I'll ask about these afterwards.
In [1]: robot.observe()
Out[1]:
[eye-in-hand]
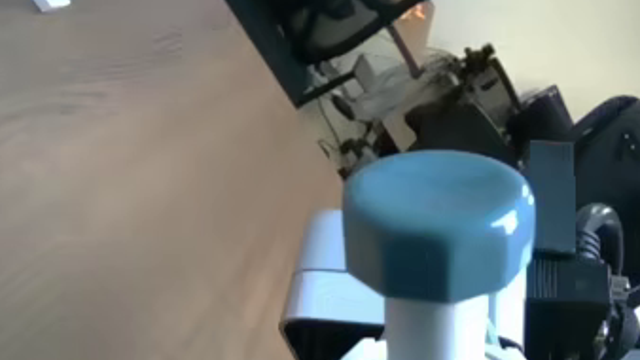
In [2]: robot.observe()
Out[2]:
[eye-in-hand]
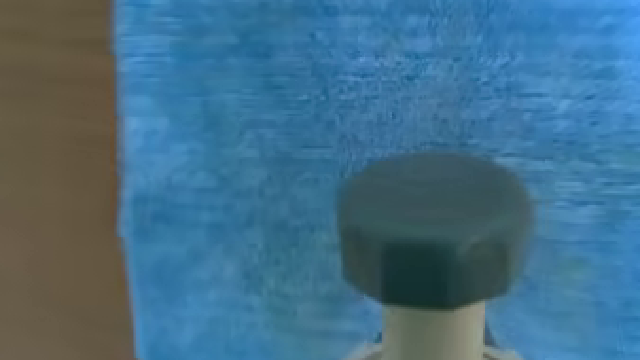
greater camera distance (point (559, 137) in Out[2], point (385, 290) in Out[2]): point (559, 137) in Out[2]
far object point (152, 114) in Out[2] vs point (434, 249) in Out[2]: point (152, 114) in Out[2]
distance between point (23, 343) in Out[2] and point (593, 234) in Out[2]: 0.265 m
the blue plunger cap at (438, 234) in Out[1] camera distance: 0.060 m
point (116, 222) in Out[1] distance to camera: 0.511 m
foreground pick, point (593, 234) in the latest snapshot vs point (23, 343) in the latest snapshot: point (593, 234) in the latest snapshot
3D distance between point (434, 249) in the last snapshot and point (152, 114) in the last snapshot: 0.220 m
